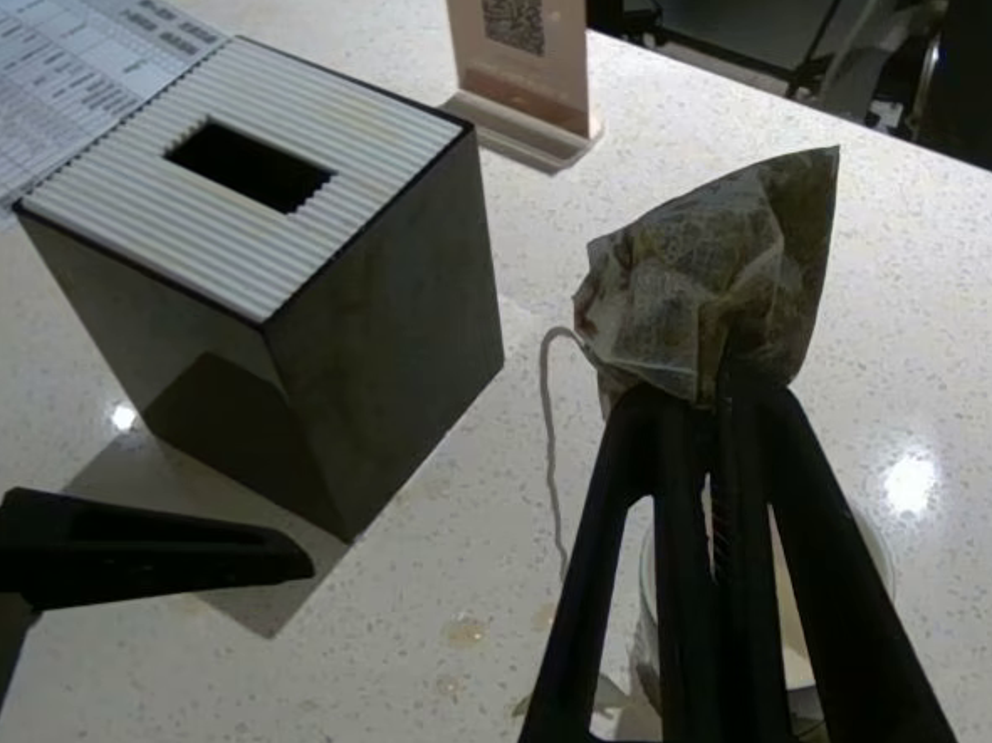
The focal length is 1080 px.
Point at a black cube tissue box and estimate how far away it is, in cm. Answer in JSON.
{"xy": [255, 230], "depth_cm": 40.9}
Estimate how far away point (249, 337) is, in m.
0.392
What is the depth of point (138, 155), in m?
0.435
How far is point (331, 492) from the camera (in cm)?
47.0
